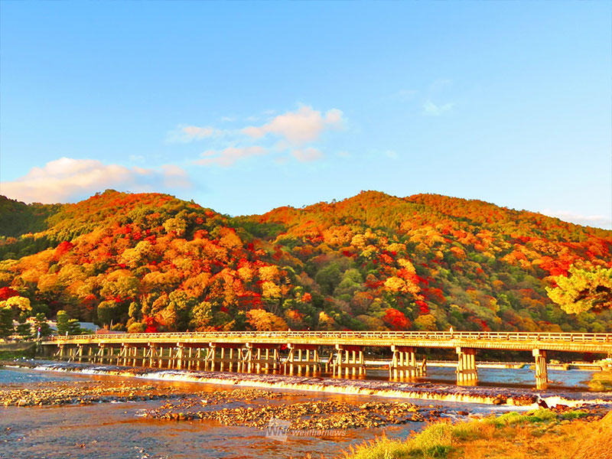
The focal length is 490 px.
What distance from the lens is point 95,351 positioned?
78.9 m

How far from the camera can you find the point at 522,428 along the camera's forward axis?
1856 centimetres

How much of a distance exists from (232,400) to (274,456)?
48.2 feet

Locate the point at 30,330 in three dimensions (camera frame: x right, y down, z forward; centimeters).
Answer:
(-4349, 1603, 7694)

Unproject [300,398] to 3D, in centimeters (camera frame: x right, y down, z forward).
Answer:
(-38, 1134, 3256)

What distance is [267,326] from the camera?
7800 centimetres

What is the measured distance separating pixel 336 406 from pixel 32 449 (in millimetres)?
16004

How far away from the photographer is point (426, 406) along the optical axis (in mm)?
29234

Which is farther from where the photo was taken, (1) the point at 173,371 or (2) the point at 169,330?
(2) the point at 169,330

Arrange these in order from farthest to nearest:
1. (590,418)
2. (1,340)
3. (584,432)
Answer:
(1,340) > (590,418) > (584,432)

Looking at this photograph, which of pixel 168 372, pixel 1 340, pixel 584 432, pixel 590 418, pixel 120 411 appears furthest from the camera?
pixel 1 340

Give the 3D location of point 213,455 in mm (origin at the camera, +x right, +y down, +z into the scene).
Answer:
(-3343, 8131, 17500)

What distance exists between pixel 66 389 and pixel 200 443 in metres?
21.1

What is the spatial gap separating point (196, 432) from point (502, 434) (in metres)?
12.6

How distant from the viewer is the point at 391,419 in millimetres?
24141

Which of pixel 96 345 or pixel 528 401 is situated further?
pixel 96 345

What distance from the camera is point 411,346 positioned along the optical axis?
1956 inches

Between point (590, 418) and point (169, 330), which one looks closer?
point (590, 418)

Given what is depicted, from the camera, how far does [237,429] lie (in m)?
22.1

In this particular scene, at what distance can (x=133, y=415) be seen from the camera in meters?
25.7

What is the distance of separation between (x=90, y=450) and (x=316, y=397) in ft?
58.9

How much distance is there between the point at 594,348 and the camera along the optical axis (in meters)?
34.7

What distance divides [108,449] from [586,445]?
15.9 meters
